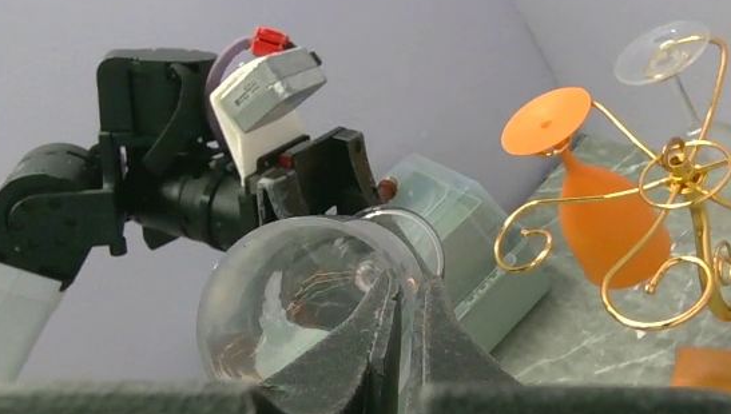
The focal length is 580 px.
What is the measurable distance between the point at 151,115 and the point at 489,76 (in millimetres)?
626

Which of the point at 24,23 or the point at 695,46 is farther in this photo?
the point at 24,23

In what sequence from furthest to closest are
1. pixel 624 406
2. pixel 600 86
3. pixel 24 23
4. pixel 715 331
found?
pixel 600 86 → pixel 24 23 → pixel 715 331 → pixel 624 406

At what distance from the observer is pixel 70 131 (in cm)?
68.6

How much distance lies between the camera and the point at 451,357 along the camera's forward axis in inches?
3.46

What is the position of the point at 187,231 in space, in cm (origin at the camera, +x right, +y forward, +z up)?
(-11.1, 38.4, -1.6)

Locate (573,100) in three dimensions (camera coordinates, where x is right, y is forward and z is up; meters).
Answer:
(0.160, 0.429, 0.081)

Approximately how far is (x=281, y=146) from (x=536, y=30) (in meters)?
0.667

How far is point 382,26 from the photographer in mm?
800

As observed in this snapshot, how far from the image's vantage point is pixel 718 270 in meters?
0.361

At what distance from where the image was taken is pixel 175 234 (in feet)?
1.289

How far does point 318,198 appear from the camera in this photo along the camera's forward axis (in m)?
0.360

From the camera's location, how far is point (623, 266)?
0.469m

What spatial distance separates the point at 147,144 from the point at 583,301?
563 mm

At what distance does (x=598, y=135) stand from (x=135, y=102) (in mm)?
774

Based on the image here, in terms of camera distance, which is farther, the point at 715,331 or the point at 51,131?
the point at 51,131

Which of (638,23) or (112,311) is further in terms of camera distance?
(112,311)

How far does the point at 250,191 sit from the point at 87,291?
49.3 centimetres

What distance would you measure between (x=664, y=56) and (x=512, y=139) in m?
0.126

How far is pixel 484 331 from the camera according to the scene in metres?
0.726

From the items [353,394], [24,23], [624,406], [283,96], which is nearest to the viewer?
[624,406]

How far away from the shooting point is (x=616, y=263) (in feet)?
1.535

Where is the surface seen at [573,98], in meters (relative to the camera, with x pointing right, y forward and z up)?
(0.160, 0.431, 0.084)
